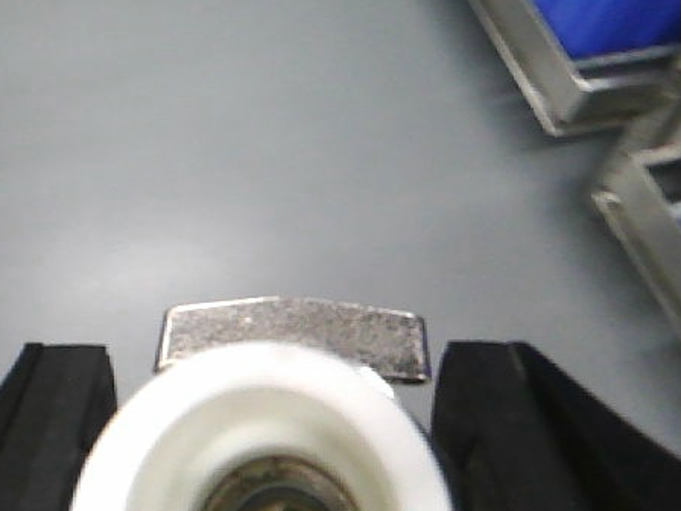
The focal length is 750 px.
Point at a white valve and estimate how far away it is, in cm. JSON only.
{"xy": [259, 461], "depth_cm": 11.2}
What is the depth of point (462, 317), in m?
1.267
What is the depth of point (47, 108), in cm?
148.2
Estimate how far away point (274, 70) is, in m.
1.537
